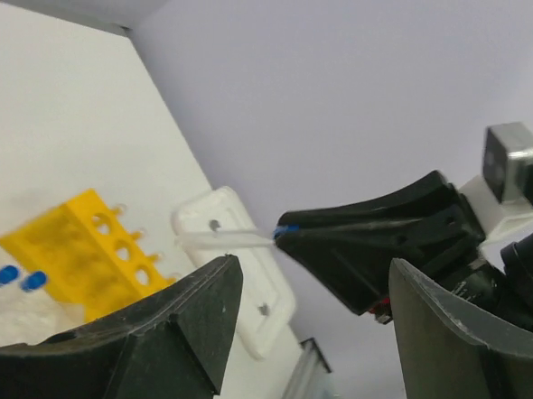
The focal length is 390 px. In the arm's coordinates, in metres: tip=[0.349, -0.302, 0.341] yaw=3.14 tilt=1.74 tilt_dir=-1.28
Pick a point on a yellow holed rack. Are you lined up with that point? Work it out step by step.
Yellow holed rack: pixel (93, 283)
Spot straight below the gripper: left of the picture
Offset right in the picture ≈ 0.036 m
Offset up in the picture ≈ 0.203 m
Picture right, in the arm's axes = (cos(yaw), sin(yaw)) = (cos(3.14), sin(3.14)) = (-1.000, 0.002)
Picture up, in the arm's axes = (-sin(yaw), cos(yaw)) = (-0.002, -1.000)
Move = offset right × picture right + offset up × picture up = 0.036 × (-1.000, 0.002) + 0.203 × (-0.002, -1.000) = (-0.036, -0.203) m
New position = tip + move = (0.349, -0.302) + (-0.036, -0.203) = (0.313, -0.505) m
Distance to move = √((-0.036)² + (-0.203)²) = 0.206 m
Lined up (within 0.02 m)? 0.206 ≥ 0.02, so no
